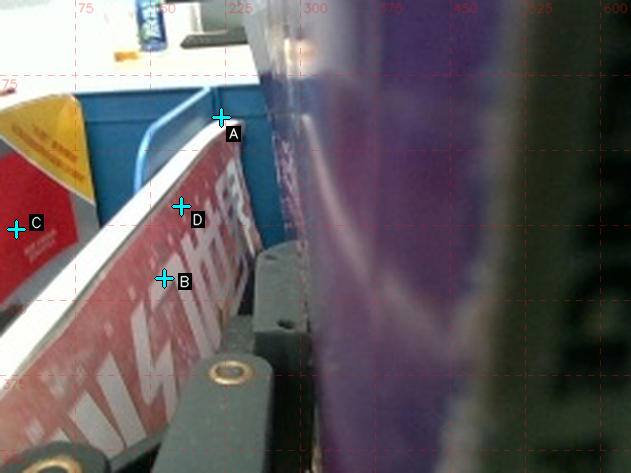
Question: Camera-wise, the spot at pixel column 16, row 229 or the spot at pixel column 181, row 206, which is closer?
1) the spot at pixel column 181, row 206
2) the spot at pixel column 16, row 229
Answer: 1) the spot at pixel column 181, row 206

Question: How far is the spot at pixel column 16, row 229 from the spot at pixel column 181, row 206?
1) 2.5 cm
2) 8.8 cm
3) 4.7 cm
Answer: 2) 8.8 cm

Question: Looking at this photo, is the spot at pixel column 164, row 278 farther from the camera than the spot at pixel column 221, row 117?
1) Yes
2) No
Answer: 2) No

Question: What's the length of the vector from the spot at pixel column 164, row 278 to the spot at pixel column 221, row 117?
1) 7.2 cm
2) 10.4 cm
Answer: 2) 10.4 cm

